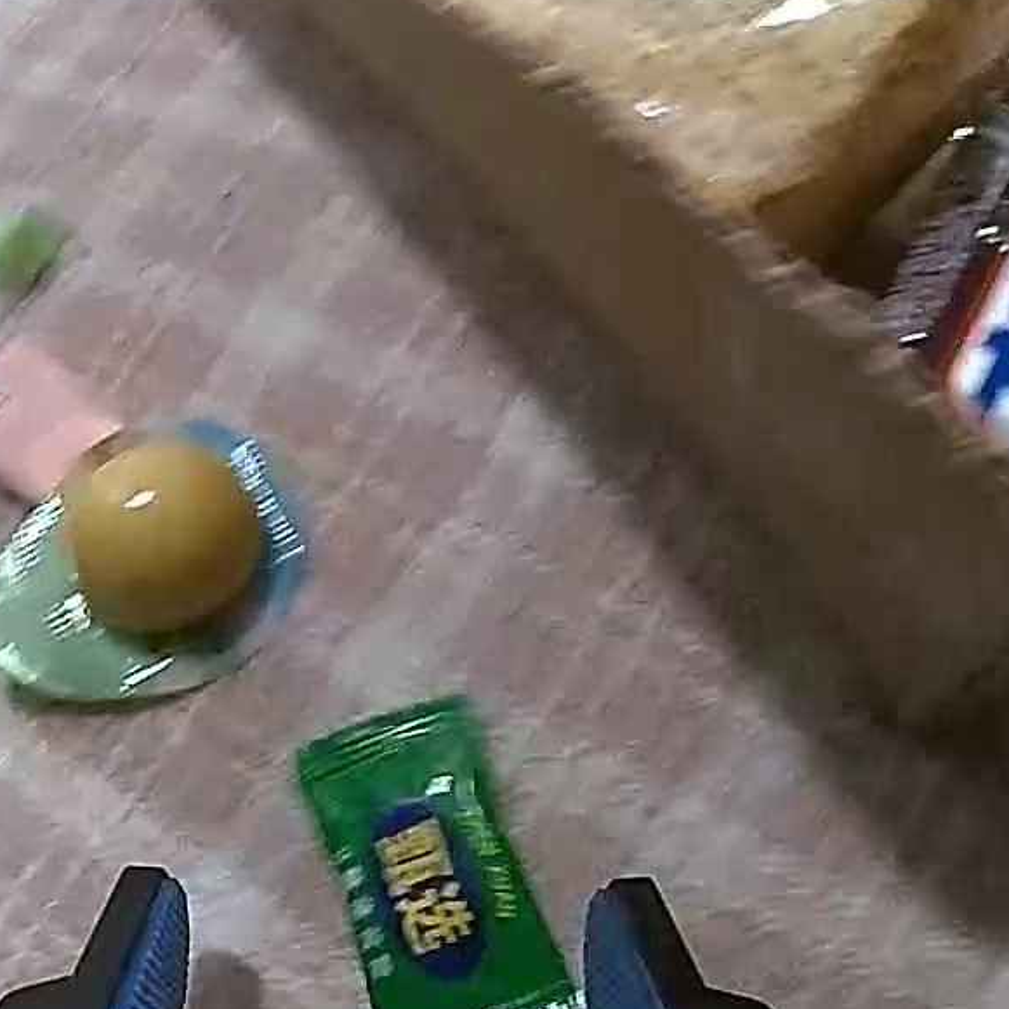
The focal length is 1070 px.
gripper opening for the yellow ball snack @ column 162, row 530	2.6 cm.
more distant: the cardboard box or the green packet	The green packet.
